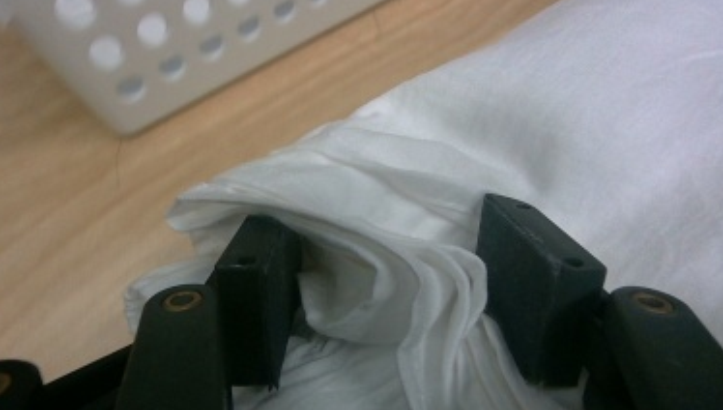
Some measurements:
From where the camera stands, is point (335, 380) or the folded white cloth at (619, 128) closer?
point (335, 380)
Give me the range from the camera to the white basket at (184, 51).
approximately 137 millimeters
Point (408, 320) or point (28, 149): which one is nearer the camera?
point (408, 320)
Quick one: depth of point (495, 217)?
approximately 96 millimeters
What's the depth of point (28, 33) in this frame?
approximately 106 millimeters
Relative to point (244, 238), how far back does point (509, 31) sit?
approximately 94 millimeters
